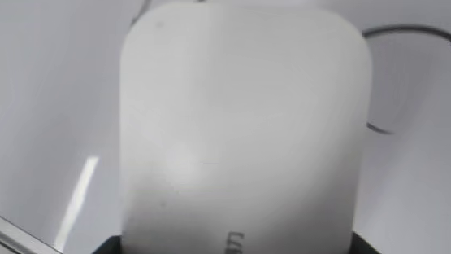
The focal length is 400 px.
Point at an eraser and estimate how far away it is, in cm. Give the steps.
Location: (240, 158)
Endpoints: (123, 193), (355, 196)
Apparent span = √((355 − 123)² + (196 − 193)²) = 232 px
True span ≈ 6.3 cm
Distance = focal length × true span ÷ apparent span = 400 × 6.3 ÷ 232 = 10.9 cm
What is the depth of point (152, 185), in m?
0.108
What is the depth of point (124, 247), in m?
0.105
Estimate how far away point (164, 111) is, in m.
0.105
